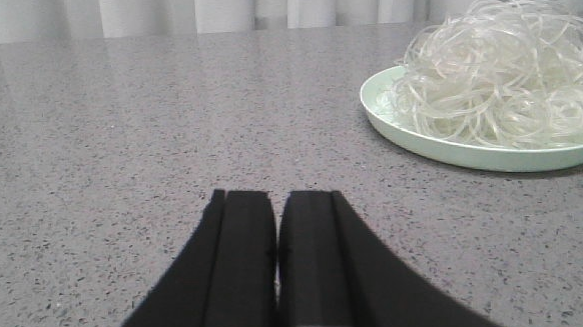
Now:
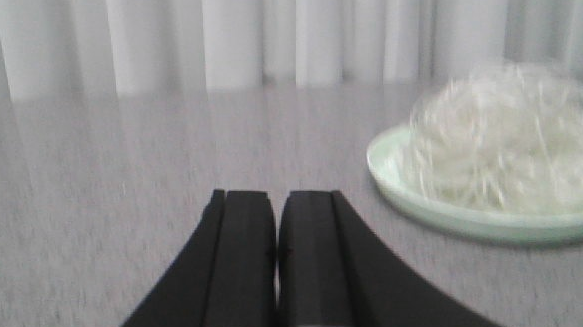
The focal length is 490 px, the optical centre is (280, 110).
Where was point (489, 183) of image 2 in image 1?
[483, 117]
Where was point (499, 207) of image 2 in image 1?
[493, 139]
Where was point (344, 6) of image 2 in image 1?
out of view
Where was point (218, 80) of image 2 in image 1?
[208, 21]
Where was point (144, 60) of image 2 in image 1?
[131, 1]
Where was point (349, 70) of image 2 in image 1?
[343, 10]
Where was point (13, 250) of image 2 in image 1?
[2, 188]
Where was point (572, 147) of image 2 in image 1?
[569, 78]
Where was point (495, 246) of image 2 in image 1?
[487, 177]
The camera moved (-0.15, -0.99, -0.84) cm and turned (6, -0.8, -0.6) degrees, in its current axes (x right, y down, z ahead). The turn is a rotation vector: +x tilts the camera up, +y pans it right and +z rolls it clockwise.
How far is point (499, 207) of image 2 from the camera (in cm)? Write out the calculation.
Same point in image 1: (493, 139)
Lens distortion: small
With the camera's turn undone = (493, 139) rotated by (-6, 0.8, 0.6) degrees = (503, 194)
Shift in y = 194 - 207 = -13 px
Pixels from centre = 194 - 110 = 84 px
Depth = (focal length × move down - pixels from centre × move ahead) / shift = (490 × (-0.99) - 84 × (-0.84)) / (-13) = (-485.1 - (-70.56)) / (-13) = -414.54 / (-13) = 31.9 cm
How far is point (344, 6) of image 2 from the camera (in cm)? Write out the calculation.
Same point in image 1: out of view, so can't triangulate
Depth by eye ≈ 72.1 cm
